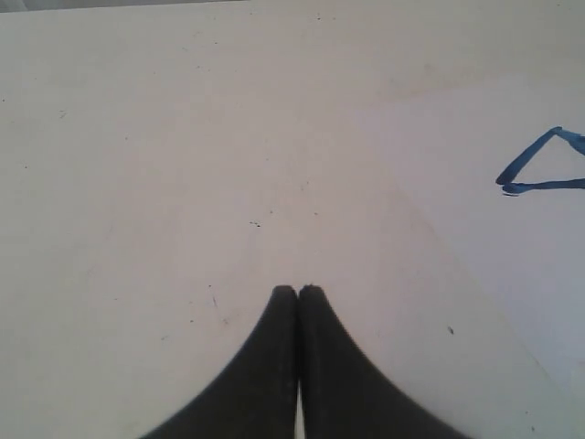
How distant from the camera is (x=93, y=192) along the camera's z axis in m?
0.359

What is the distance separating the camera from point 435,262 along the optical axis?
0.289 metres

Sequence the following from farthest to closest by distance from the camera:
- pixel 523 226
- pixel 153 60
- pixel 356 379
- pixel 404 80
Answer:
pixel 153 60 → pixel 404 80 → pixel 523 226 → pixel 356 379

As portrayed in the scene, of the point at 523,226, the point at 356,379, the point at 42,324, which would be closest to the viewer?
the point at 356,379

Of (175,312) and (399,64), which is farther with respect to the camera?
(399,64)

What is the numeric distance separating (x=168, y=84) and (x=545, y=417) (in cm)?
43.6

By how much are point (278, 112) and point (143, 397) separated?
0.279 m

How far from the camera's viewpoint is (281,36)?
1.855 ft

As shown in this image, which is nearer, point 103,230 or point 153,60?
point 103,230

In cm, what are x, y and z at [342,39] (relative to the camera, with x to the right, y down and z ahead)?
(6.1, -19.2, 54.4)

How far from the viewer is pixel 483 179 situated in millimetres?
346

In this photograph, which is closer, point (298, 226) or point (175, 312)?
point (175, 312)

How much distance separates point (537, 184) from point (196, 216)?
0.837 ft

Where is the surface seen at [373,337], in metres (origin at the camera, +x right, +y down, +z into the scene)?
(0.046, 0.077, 0.252)

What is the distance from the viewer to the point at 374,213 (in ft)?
1.066

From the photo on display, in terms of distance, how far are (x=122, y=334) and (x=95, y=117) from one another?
0.854 ft

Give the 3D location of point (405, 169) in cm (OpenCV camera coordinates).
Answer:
(9.1, -2.4, 35.9)

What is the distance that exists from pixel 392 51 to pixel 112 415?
446mm

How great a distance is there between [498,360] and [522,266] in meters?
0.071

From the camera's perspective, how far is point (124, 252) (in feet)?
1.016

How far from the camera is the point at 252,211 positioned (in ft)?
1.090

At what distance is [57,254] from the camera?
31.2cm

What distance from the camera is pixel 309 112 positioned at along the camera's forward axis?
43.0 centimetres
